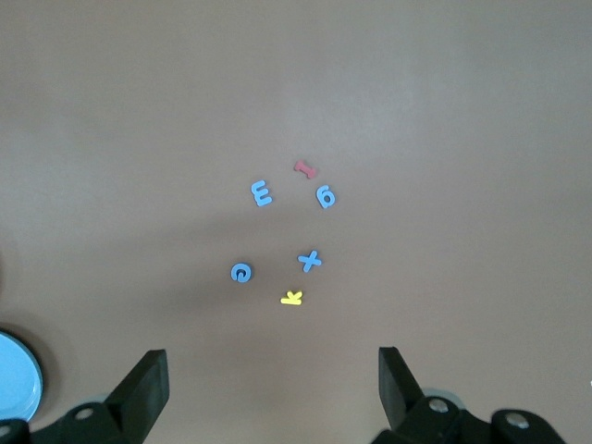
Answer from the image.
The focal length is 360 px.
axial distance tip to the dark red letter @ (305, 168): 41.0 centimeters
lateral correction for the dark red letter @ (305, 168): Right
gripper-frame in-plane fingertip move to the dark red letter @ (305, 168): 2.7 centimeters to the right; 9.8 centimeters up
